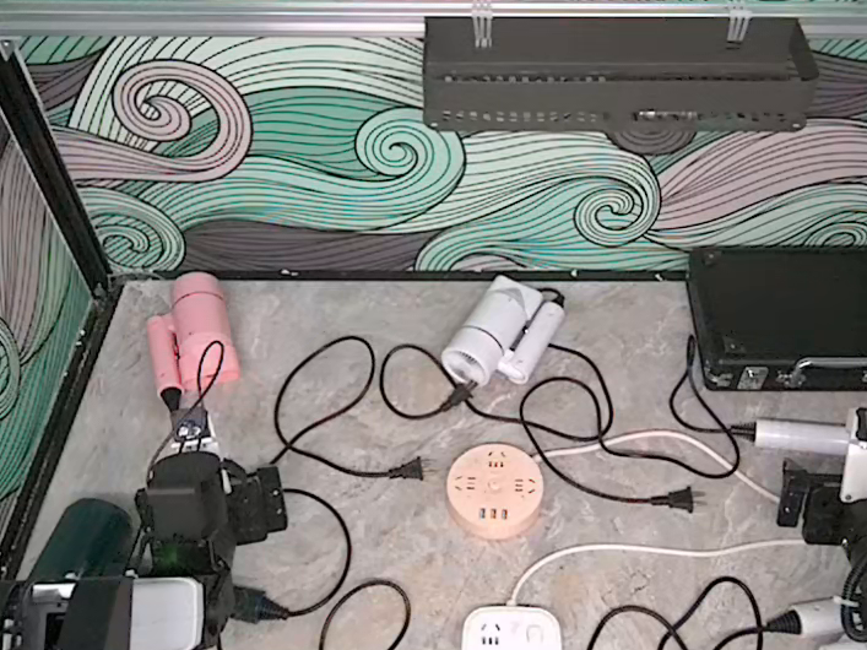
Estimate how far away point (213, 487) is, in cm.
76.2
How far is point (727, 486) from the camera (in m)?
1.023
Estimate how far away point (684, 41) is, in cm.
97.0
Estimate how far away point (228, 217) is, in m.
1.193
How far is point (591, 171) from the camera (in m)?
1.156
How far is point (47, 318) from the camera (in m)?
1.149
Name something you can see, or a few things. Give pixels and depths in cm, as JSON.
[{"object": "black cord of pink dryer", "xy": [191, 386], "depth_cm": 109.5}, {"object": "black cord of white dryer", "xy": [671, 498], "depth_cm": 99.2}, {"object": "dark green hair dryer", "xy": [91, 537], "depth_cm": 92.4}, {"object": "white folded hair dryer", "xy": [513, 330], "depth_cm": 113.0}, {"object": "black cord", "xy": [790, 624], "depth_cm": 88.7}, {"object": "pink hair dryer", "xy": [195, 350], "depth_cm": 114.0}]
